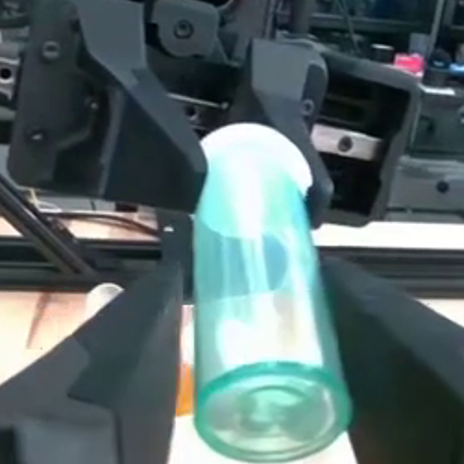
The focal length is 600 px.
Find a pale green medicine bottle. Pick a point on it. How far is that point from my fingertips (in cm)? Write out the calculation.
Where the fingertips would meet: pixel (261, 281), depth ≈ 10.9 cm
Pale green medicine bottle: pixel (270, 389), depth ≈ 8.3 cm
Ahead = object depth - fingertip depth = 8.3 - 10.9 = -2.6 cm
Right of the fingertips ≈ -0.1 cm
Down from the fingertips ≈ 1.1 cm
Distance = sqrt(ahead^2 + right^2 + down^2) = sqrt((-2.6)^2 + (-0.1)^2 + 1.1^2) = 2.8 cm
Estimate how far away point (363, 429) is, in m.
0.08
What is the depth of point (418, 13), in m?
3.65
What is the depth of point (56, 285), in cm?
54.1
